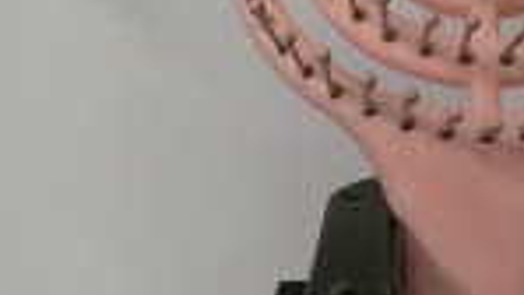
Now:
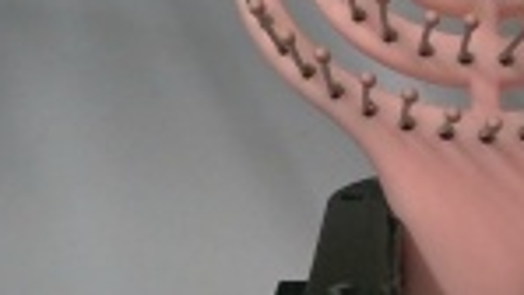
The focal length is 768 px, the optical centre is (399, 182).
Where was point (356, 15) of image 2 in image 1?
moved
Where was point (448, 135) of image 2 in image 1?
moved
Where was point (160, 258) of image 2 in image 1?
out of view
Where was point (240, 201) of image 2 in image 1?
out of view
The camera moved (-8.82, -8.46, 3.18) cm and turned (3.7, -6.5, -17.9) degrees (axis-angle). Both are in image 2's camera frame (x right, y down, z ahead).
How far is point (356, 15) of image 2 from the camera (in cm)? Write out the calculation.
Same point in image 1: it moved, so can't triangulate
Depth ~ 8.3 cm
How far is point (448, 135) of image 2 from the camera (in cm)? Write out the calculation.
Same point in image 1: it moved, so can't triangulate
Depth ~ 8.5 cm
